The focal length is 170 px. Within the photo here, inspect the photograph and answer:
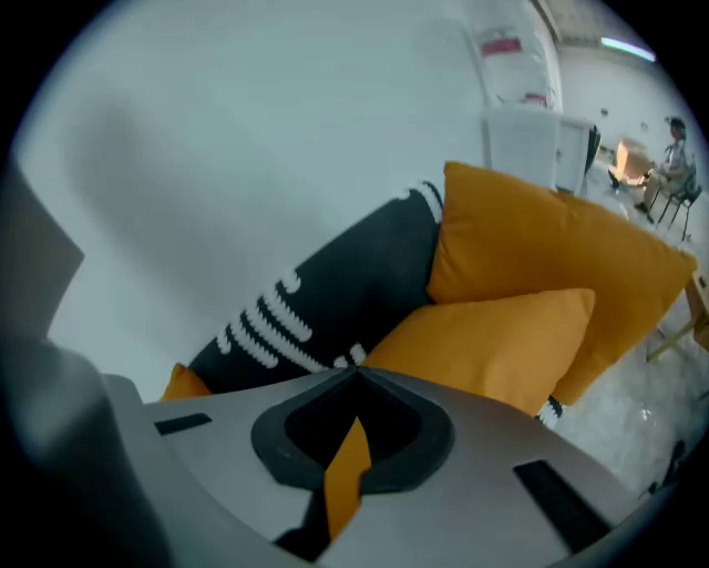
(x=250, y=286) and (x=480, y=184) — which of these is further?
(x=250, y=286)

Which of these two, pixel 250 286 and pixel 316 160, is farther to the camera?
pixel 250 286

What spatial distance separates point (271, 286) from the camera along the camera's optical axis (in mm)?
400

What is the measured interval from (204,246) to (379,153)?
1.573 ft

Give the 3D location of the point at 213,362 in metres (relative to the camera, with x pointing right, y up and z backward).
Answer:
(-0.424, -0.227, -0.379)

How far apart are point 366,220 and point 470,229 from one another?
0.259 m

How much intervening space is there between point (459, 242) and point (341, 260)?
0.284 metres

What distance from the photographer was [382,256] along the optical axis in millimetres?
450

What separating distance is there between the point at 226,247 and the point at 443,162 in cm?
69.4

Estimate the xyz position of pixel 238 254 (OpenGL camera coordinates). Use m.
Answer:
(-0.281, 0.074, -0.347)

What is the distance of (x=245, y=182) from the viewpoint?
0.274m

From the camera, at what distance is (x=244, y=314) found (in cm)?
38.6

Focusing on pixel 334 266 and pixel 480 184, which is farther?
pixel 334 266

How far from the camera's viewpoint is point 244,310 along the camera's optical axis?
39.1 centimetres

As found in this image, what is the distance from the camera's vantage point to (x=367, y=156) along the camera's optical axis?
1.168 ft

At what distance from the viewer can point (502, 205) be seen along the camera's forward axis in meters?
0.229

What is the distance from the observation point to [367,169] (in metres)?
0.375
